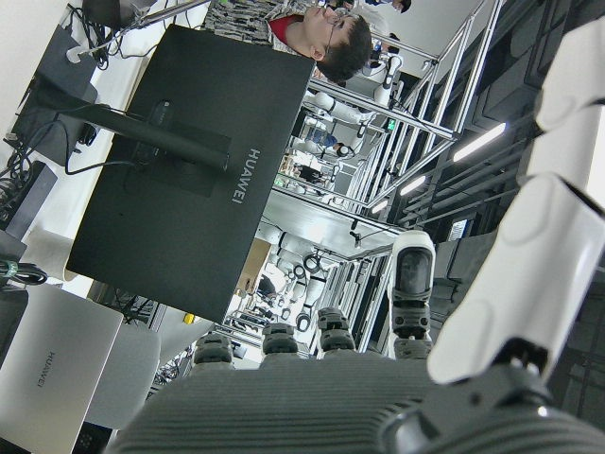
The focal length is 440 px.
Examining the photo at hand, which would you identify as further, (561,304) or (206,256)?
(206,256)

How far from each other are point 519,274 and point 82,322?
0.763 m

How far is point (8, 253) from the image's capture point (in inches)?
23.95

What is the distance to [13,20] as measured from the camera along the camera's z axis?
1.626ft

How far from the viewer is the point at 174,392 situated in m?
0.094

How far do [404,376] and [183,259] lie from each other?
679 mm

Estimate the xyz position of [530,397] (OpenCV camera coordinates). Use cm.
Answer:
(3.9, 2.9, 7.6)

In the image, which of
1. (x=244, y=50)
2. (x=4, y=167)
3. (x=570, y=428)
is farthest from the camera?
(x=244, y=50)

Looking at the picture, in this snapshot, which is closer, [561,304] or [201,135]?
[561,304]

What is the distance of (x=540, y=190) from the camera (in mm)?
87

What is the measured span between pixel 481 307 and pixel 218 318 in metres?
0.685

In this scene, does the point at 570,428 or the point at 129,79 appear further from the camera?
the point at 129,79

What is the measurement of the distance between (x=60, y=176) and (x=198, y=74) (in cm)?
31.4

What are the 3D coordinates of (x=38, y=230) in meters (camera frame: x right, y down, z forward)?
(-0.466, 0.000, 0.767)

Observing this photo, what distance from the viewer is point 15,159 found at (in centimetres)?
65.8

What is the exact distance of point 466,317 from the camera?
89 millimetres

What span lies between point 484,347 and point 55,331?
2.560 feet

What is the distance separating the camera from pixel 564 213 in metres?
0.081

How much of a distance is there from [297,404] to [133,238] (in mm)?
719

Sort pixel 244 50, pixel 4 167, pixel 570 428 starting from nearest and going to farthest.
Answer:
pixel 570 428, pixel 4 167, pixel 244 50

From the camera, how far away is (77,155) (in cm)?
83.8

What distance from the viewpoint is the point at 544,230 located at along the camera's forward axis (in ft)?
0.269

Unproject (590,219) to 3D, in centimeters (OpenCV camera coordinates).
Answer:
(5.2, -0.2, 8.0)
